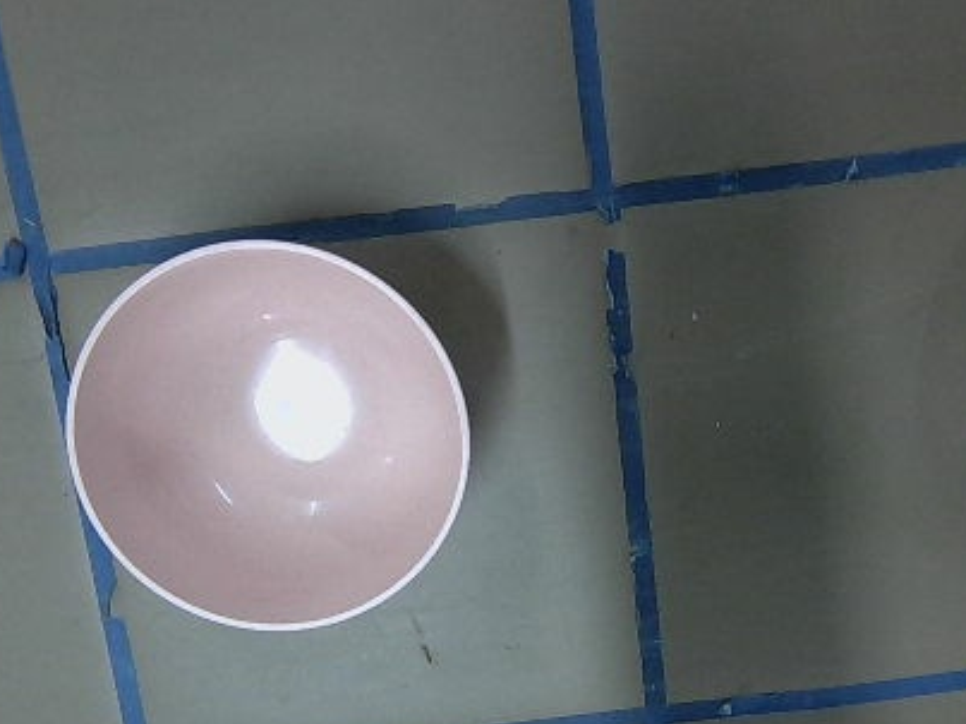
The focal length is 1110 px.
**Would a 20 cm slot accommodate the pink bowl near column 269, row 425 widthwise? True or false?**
True.

